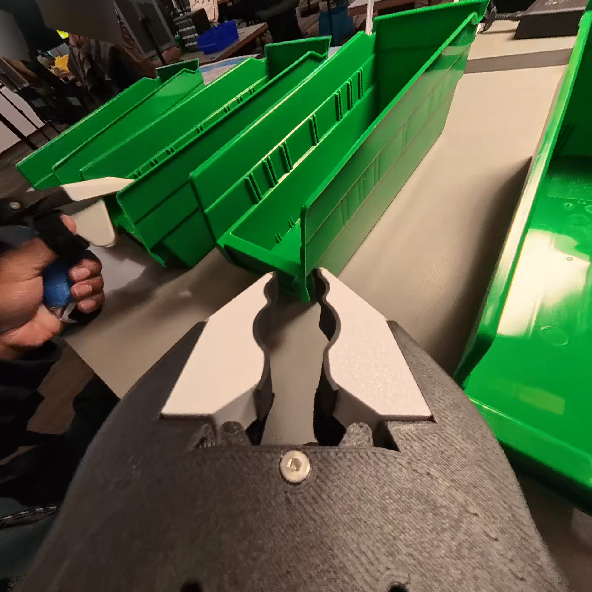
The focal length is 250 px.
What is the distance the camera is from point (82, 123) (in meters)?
0.361

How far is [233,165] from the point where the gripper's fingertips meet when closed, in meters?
0.107

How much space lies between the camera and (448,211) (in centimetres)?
22.8

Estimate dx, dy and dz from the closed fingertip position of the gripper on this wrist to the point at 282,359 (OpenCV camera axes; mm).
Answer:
(-9, 64, 40)

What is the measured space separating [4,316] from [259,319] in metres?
0.253

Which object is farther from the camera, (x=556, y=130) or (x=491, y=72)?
(x=491, y=72)

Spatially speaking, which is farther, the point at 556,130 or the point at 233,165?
the point at 233,165

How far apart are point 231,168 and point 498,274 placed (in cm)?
18.7

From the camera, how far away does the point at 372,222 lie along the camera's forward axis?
0.230 metres

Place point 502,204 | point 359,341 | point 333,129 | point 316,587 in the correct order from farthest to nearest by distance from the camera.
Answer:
point 333,129, point 502,204, point 359,341, point 316,587

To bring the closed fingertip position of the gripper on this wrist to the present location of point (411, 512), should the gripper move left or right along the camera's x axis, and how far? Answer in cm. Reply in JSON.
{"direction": "right", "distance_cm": 2.2}

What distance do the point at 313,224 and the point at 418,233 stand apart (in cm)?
13.3

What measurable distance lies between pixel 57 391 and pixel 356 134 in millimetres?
1792

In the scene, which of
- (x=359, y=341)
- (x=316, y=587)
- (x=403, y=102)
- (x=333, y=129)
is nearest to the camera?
(x=316, y=587)

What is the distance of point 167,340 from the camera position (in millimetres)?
233

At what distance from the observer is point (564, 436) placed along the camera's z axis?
128mm

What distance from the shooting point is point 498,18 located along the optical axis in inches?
15.97

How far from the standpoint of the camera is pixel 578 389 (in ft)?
0.448

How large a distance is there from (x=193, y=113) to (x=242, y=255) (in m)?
0.216

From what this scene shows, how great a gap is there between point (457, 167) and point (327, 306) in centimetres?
25.6

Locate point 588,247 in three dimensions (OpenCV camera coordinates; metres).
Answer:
(0.208, -0.035, 0.176)

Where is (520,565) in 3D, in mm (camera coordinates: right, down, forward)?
(36, 43, 40)

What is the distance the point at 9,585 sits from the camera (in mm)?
191

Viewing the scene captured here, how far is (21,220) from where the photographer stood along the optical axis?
0.209 metres

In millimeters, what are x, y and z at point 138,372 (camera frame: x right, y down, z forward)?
(-141, 68, 223)

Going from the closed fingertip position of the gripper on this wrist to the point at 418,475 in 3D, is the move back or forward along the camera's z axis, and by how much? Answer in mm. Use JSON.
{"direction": "back", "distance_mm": 103}

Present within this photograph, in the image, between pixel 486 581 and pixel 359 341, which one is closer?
pixel 486 581
